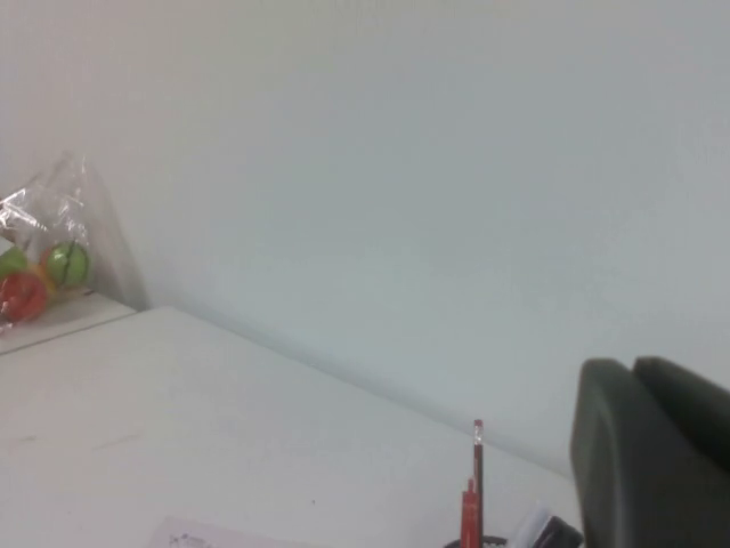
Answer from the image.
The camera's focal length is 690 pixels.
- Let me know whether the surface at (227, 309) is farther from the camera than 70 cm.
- Yes.
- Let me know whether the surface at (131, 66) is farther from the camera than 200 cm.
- No.
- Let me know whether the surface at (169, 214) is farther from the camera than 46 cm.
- Yes.
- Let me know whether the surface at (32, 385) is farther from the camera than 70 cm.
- Yes.
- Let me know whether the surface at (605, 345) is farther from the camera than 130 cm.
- No.
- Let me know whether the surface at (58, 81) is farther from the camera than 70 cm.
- Yes.
